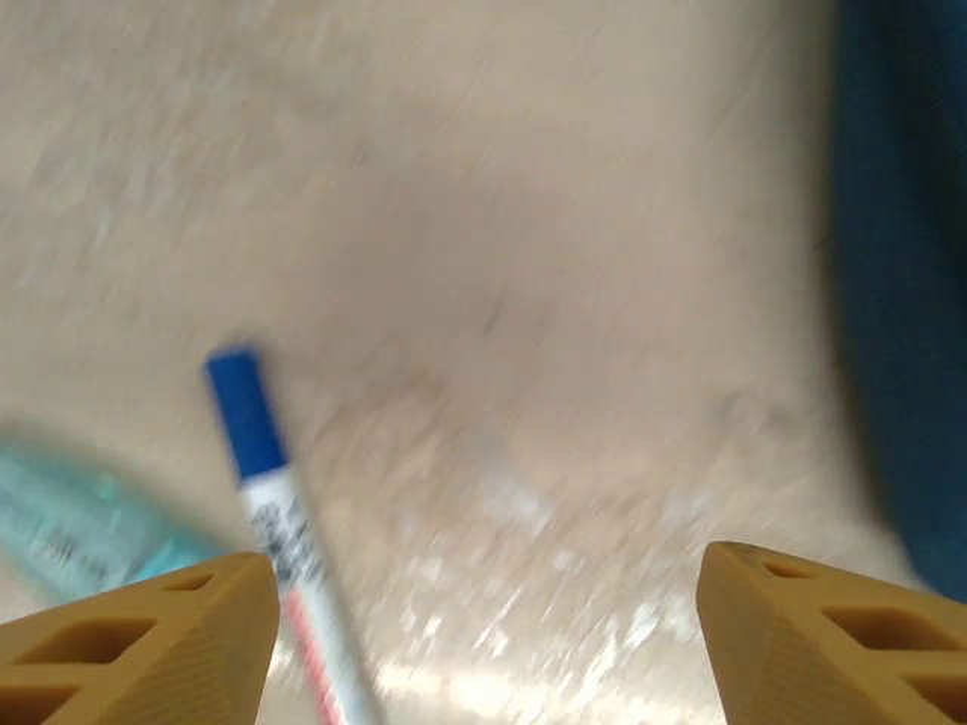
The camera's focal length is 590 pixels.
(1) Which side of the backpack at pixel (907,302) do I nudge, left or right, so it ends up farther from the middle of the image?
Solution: left
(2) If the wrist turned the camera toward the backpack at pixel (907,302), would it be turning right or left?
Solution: right
